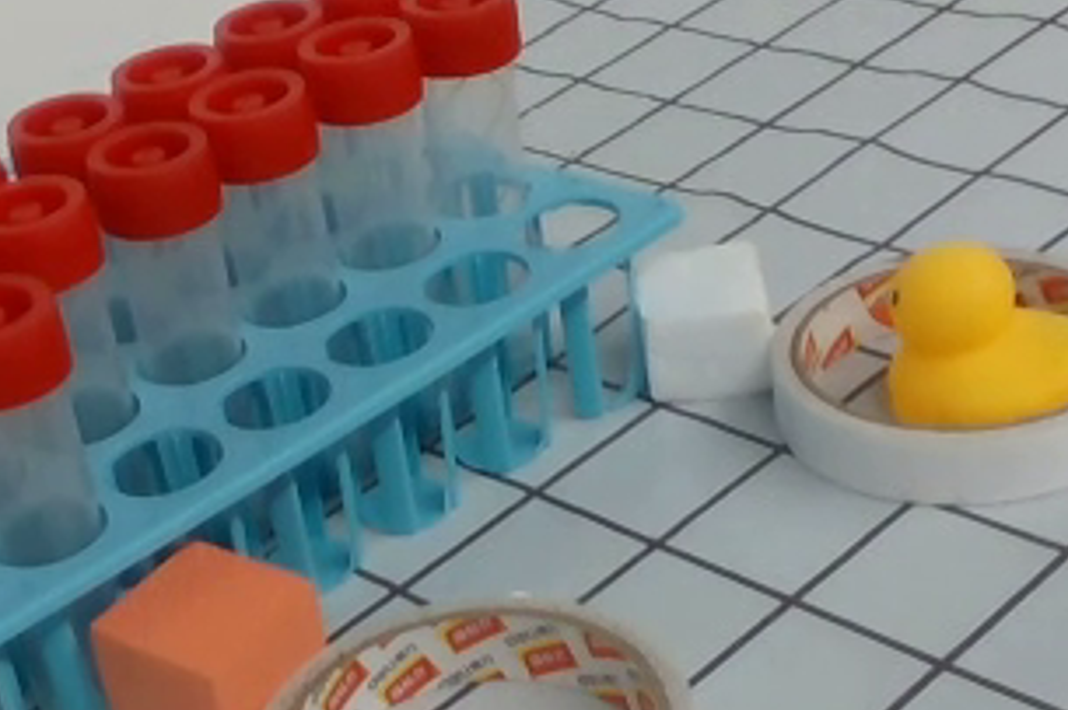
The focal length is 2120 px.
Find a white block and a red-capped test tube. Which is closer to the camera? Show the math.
White block: pixel (705, 309), depth ~ 54.2 cm
Red-capped test tube: pixel (253, 113), depth ~ 47.9 cm
Compare the depths: 47.9 < 54.2
Closer to the camera: red-capped test tube
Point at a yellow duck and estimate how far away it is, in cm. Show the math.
Pixel: (978, 361)
Edges: (996, 253), (996, 424)
Apparent span = 424 - 253 = 171 px
Actual span ~ 4.3 cm
Depth = focal length * actual span / apparent span = 2120 * 4.3 / 171 = 53.3 cm
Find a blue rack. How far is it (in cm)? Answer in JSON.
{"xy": [348, 421], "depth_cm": 47.9}
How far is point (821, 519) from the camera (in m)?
0.50
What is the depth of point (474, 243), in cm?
53.2
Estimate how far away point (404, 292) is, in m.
0.52
